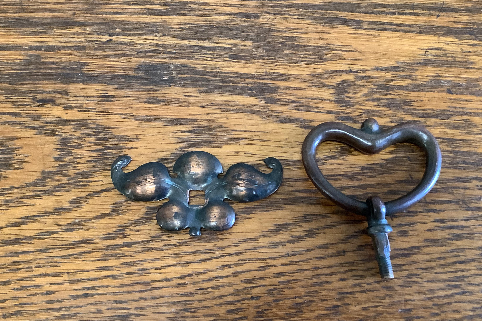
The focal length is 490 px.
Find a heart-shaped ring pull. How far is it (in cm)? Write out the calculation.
Pixel: (373, 146)
Edge pixels: (343, 123), (393, 276)
Apparent size = √((393 − 343)² + (276 − 123)²) = 161 px
Real size ≈ 6.1 cm
Distance = focal length × real size ÷ apparent size = 490 × 6.1 ÷ 161 = 18.6 cm
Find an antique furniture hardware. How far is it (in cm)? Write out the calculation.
Pixel: (196, 180)
Edge pixels: (115, 186), (277, 188)
Apparent size = √((277 − 115)² + (188 − 186)²) = 162 px
Real size ≈ 6.2 cm
Distance = focal length × real size ÷ apparent size = 490 × 6.2 ÷ 162 = 18.8 cm
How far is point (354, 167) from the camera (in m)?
0.194
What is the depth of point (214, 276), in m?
0.184
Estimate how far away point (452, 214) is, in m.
0.191
